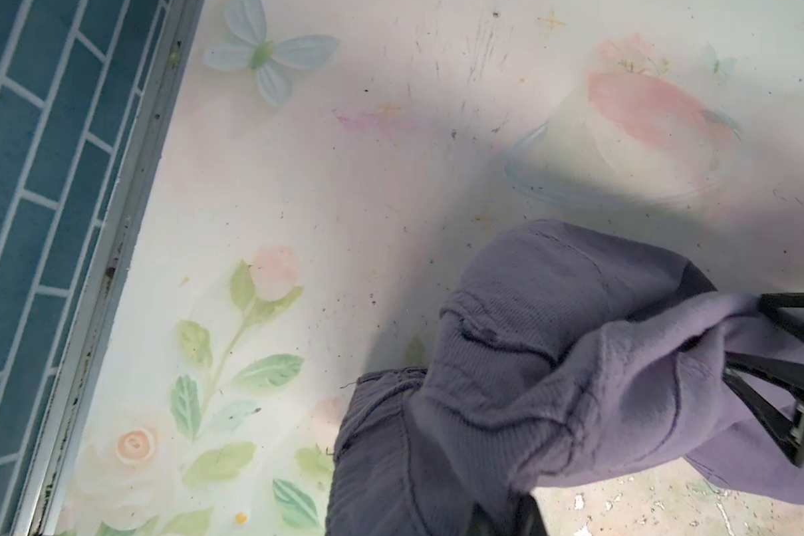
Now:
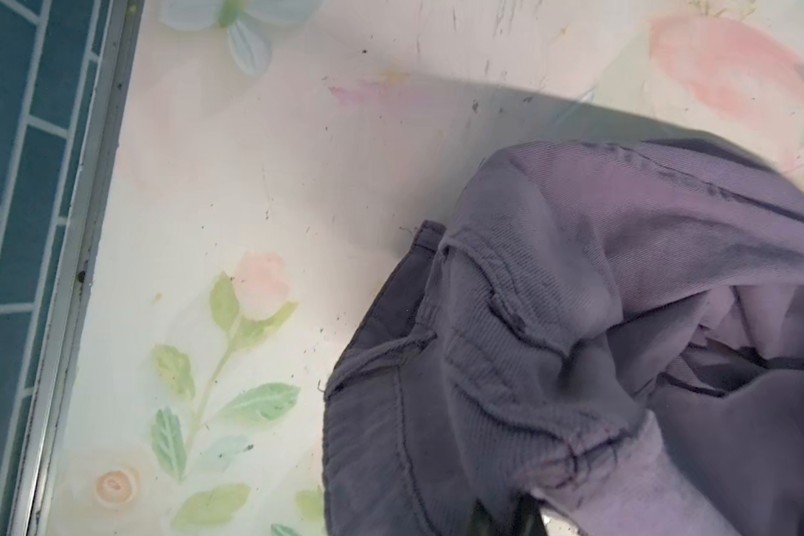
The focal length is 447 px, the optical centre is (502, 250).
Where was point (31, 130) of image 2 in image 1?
[88, 143]
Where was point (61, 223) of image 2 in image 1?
[98, 225]
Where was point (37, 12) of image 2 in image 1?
[105, 53]
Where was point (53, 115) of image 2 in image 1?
[104, 134]
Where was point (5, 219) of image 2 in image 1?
[60, 213]
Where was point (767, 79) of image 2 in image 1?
[680, 120]
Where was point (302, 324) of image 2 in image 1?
[307, 305]
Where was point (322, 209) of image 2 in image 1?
[327, 211]
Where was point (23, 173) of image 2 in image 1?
[79, 177]
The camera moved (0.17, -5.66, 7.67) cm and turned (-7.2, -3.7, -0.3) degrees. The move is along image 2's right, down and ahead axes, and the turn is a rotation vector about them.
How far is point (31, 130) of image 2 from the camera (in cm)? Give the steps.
Match in image 1: (88, 143)
Lens distortion: small
With the camera's turn undone = (88, 143) rotated by (7.2, 3.7, 0.3) degrees = (125, 87)
Parallax in x = 125 − 31 = 94 px
Pixels from centre = 125 − 502 = -377 px
Depth = (focal length × move right − pixels from centre × move ahead) ÷ parallax = (447 × 0.17 − (-377) × 7.67) ÷ 94 = (75.99 − (-2891.59)) ÷ 94 = 2967.58 ÷ 94 = 31.6 cm
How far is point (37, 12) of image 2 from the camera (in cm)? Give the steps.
Match in image 1: (105, 53)
Lens distortion: small, but non-square pixels can throw off triangulation
Estimated depth ≈ 30.0 cm
